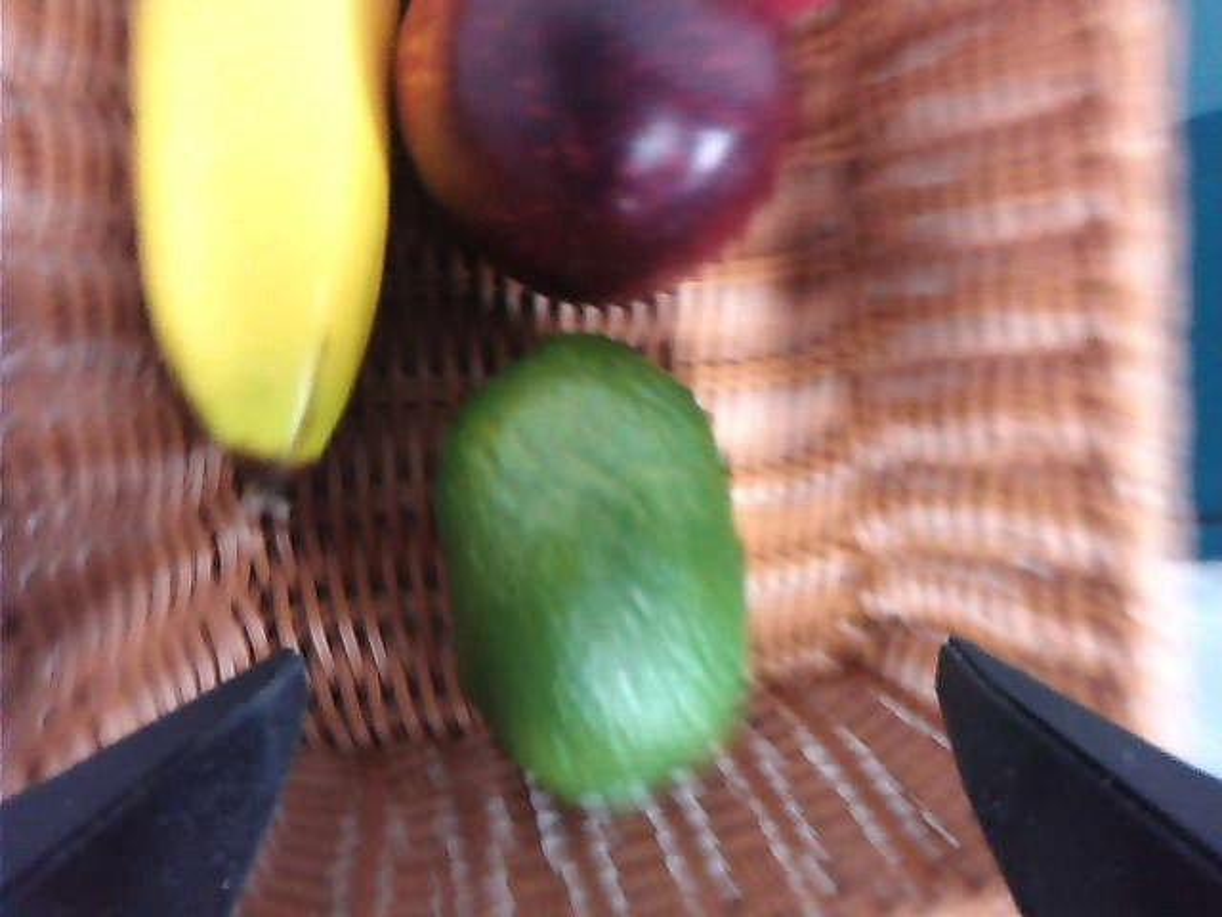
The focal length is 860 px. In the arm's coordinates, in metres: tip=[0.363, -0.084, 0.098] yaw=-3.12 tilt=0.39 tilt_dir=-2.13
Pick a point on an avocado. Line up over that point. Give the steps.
Avocado: at (583, 495)
Spot straight below the gripper: (616, 648)
Gap right in the image: about -0.005 m
Gap up in the image: about 0.023 m
Image right, in the arm's axes = (cos(yaw), sin(yaw)) = (cos(-3.12), sin(-3.12)) = (-1.000, -0.022)
Image up, in the arm's axes = (-sin(yaw), cos(yaw)) = (0.022, -1.000)
Move = gap right * image right + gap up * image up = -0.005 * (-1.000, -0.022) + 0.023 * (0.022, -1.000) = (0.006, -0.023) m
Goal = tip + move = (0.363, -0.084) + (0.006, -0.023) = (0.369, -0.107) m
Distance to move = sqrt(0.006^2 + (-0.023)^2) = 0.024 m
Lined up already (within 0.02 m)? 0.024 >= 0.02, so no
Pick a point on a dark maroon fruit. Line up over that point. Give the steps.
Dark maroon fruit: at (596, 138)
Spot straight below the gripper: (616, 648)
Gap right in the image: about -0.004 m
Gap up in the image: about 0.075 m
Image right, in the arm's axes = (cos(yaw), sin(yaw)) = (cos(-3.12), sin(-3.12)) = (-1.000, -0.022)
Image up, in the arm's axes = (-sin(yaw), cos(yaw)) = (0.022, -1.000)
Move = gap right * image right + gap up * image up = -0.004 * (-1.000, -0.022) + 0.075 * (0.022, -1.000) = (0.006, -0.075) m
Goal = tip + move = (0.363, -0.084) + (0.006, -0.075) = (0.369, -0.159) m
Distance to move = sqrt(0.006^2 + (-0.075)^2) = 0.075 m
Lined up already (within 0.02 m)? 0.075 >= 0.02, so no
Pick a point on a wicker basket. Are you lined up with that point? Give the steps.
Wicker basket: at (927, 354)
Spot straight below the gripper: (616, 648)
Gap right in the image: about 0.073 m
Gap up in the image: about 0.049 m
Image right, in the arm's axes = (cos(yaw), sin(yaw)) = (cos(-3.12), sin(-3.12)) = (-1.000, -0.022)
Image up, in the arm's axes = (-sin(yaw), cos(yaw)) = (0.022, -1.000)
Move = gap right * image right + gap up * image up = 0.073 * (-1.000, -0.022) + 0.049 * (0.022, -1.000) = (-0.072, -0.051) m
Goal = tip + move = (0.363, -0.084) + (-0.072, -0.051) = (0.291, -0.135) m
Distance to move = sqrt((-0.072)^2 + (-0.051)^2) = 0.088 m
Lined up (within 0.02 m)? 0.088 >= 0.02, so no
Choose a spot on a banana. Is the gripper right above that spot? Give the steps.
Banana: at (260, 96)
Spot straight below the gripper: (616, 648)
Gap right in the image: about -0.051 m
Gap up in the image: about 0.084 m
Image right, in the arm's axes = (cos(yaw), sin(yaw)) = (cos(-3.12), sin(-3.12)) = (-1.000, -0.022)
Image up, in the arm's axes = (-sin(yaw), cos(yaw)) = (0.022, -1.000)
Move = gap right * image right + gap up * image up = -0.051 * (-1.000, -0.022) + 0.084 * (0.022, -1.000) = (0.053, -0.083) m
Goal = tip + move = (0.363, -0.084) + (0.053, -0.083) = (0.416, -0.167) m
Distance to move = sqrt(0.053^2 + (-0.083)^2) = 0.098 m
Lined up (within 0.02 m)? 0.098 >= 0.02, so no
